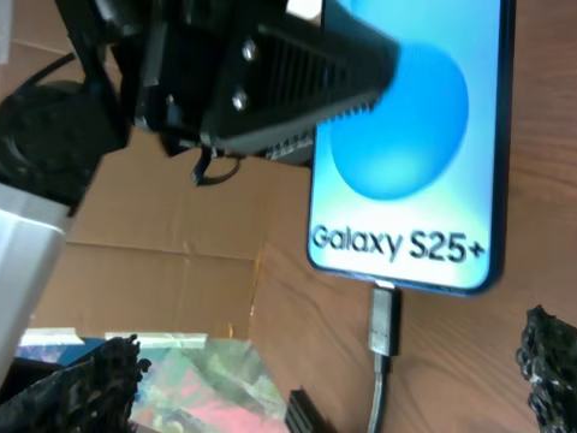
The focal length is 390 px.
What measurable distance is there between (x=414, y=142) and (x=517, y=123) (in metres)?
0.29

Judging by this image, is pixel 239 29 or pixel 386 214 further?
pixel 239 29

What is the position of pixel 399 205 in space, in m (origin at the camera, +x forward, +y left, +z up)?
(0.124, -0.036, 0.004)

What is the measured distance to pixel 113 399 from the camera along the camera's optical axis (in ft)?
0.29

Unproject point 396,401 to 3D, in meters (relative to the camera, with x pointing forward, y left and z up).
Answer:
(0.454, -0.128, -0.219)

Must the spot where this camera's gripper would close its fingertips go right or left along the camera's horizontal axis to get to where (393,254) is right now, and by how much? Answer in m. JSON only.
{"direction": "right", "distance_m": 0.029}

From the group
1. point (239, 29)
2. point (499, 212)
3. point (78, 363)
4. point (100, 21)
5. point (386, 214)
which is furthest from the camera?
point (100, 21)

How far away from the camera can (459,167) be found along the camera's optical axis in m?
0.11

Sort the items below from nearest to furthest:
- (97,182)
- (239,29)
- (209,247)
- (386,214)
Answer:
(386,214) → (239,29) → (97,182) → (209,247)

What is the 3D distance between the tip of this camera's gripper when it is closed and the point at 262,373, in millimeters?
1104

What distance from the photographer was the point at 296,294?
0.78 meters

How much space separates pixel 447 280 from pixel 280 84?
0.326ft

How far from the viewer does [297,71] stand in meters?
0.15

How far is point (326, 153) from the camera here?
0.497ft

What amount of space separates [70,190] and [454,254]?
0.719 feet

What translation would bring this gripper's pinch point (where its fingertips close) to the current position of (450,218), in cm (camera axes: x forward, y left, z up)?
(1.6, -4.1, 3.4)

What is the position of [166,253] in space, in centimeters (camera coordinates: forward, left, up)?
(97.2, 29.6, -9.0)

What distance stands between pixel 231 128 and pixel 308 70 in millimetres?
42

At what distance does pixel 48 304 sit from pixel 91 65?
85.7 centimetres

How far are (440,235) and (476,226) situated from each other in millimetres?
11

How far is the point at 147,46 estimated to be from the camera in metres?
0.17

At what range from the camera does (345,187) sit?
142 mm

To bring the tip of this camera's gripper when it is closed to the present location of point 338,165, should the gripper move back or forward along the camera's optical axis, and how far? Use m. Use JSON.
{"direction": "forward", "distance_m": 0.051}

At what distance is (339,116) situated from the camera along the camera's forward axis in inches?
5.76

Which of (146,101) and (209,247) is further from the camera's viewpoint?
(209,247)

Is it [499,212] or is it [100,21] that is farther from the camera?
[100,21]

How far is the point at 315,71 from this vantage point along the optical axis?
0.15 m
